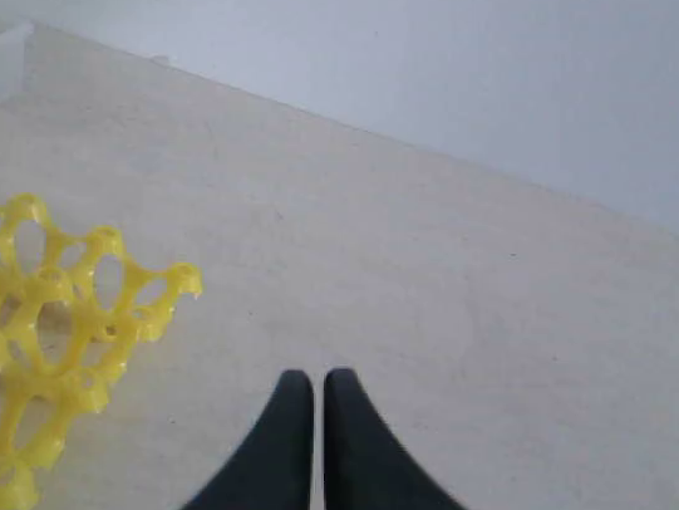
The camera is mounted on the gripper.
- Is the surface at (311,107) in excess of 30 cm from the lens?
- Yes.
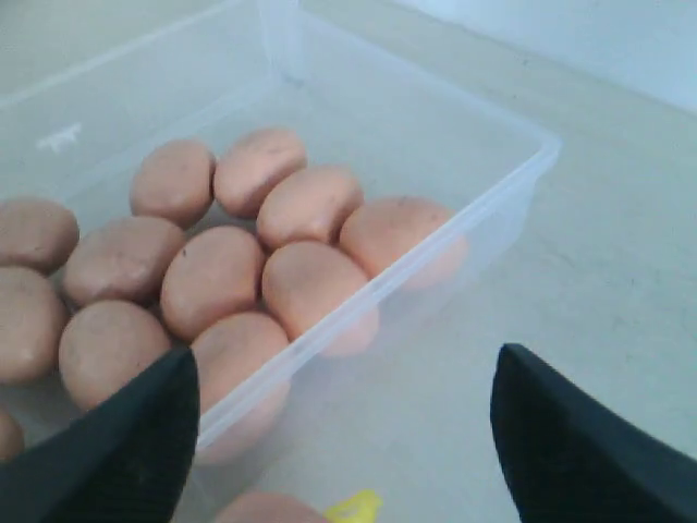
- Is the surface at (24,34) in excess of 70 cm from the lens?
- No.
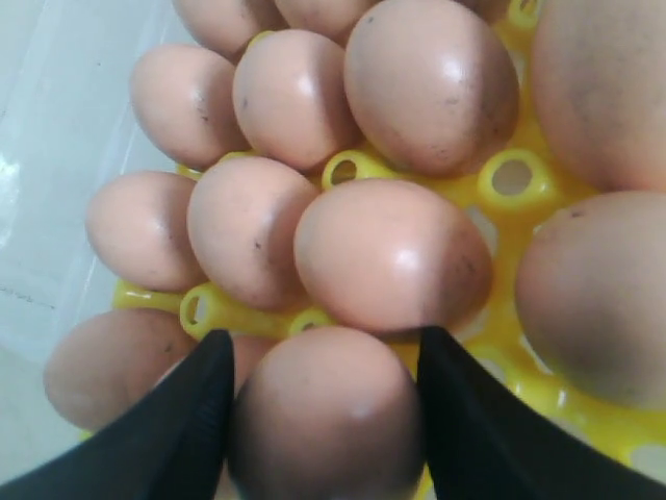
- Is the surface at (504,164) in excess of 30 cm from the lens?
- No.
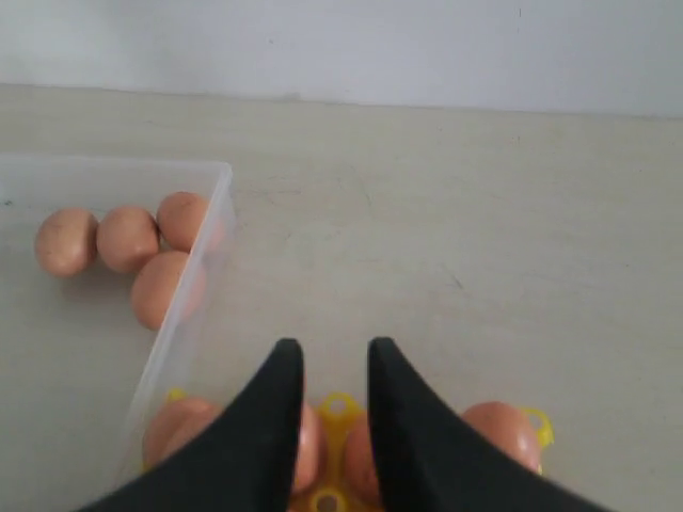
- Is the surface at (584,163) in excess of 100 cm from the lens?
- No.
